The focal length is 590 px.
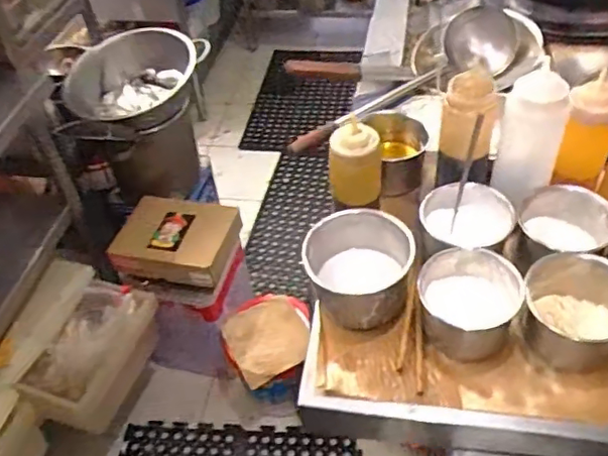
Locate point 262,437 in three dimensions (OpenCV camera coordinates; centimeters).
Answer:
(-10.5, 53.3, 149.6)

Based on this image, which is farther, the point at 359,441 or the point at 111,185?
the point at 111,185

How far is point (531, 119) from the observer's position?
725 mm

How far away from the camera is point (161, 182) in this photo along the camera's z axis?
5.553ft

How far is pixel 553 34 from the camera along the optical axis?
1120 millimetres

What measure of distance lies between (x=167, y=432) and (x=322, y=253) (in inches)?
36.09

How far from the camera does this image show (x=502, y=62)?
3.776 ft

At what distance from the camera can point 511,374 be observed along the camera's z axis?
69.5 cm

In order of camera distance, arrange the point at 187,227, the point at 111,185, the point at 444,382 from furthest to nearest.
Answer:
1. the point at 111,185
2. the point at 187,227
3. the point at 444,382

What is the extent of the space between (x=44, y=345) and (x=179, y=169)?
0.660m

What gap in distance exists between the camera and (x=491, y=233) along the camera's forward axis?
29.74 inches

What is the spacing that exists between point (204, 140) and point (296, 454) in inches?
50.76

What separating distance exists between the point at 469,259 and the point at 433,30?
0.665 m

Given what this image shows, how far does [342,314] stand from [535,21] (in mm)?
764

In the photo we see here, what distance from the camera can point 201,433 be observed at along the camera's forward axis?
150.6cm

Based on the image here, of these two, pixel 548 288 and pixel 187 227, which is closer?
pixel 548 288

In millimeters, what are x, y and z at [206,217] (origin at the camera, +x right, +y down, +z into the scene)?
(-240, -26, 1439)

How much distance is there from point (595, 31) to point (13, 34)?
1.116m

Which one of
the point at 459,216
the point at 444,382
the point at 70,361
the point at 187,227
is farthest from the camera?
the point at 187,227

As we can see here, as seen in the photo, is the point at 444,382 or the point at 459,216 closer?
the point at 444,382

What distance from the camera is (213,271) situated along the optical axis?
53.58 inches

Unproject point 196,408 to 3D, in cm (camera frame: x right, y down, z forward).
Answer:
(-30.0, 50.0, 163.1)

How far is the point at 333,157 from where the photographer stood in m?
0.778
